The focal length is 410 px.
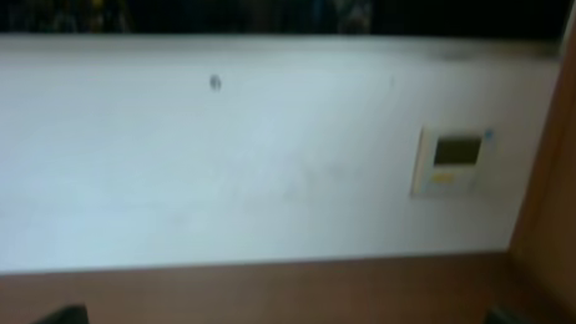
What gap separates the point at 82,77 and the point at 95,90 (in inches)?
0.94

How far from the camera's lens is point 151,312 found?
627 mm

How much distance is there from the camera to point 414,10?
2.203 feet

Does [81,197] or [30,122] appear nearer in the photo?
[30,122]

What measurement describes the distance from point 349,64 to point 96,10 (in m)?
0.40

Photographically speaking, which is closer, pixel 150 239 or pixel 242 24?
pixel 242 24

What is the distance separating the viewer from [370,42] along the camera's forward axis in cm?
64.7

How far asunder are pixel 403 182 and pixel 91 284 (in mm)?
574

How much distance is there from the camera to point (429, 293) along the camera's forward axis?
693mm

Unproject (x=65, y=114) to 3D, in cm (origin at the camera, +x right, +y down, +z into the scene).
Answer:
(-34.0, -7.3, 61.2)

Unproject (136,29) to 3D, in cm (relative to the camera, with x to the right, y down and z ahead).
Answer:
(-23.5, -20.6, 62.9)

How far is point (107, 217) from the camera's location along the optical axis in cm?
68.7

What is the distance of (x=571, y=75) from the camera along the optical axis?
668 millimetres

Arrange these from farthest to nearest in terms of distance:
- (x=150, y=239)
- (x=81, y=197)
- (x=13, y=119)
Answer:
(x=150, y=239), (x=81, y=197), (x=13, y=119)

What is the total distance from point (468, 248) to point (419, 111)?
12.61 inches

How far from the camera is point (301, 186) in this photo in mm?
709

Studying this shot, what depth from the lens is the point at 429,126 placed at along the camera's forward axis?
2.272ft

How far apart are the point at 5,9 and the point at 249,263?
566mm

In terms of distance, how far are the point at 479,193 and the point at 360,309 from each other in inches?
12.60

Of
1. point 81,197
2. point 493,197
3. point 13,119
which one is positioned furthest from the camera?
point 493,197

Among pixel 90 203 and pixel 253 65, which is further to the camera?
pixel 90 203

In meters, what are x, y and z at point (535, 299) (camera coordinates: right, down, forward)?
(0.423, 0.236, 0.685)

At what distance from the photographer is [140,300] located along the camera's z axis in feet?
2.12
